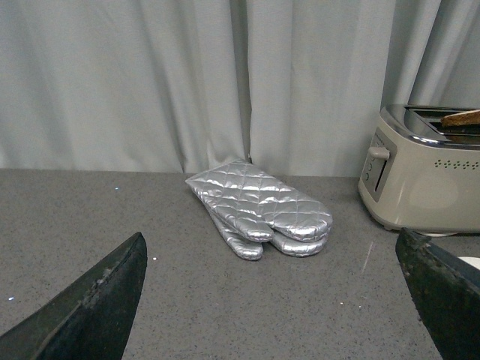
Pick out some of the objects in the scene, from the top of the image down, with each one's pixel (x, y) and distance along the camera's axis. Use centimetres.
1. white curtain: [298, 87]; 58.3 cm
2. bread slice: [471, 117]; 47.4 cm
3. beige toaster: [420, 174]; 45.5 cm
4. silver oven mitt: [247, 205]; 54.0 cm

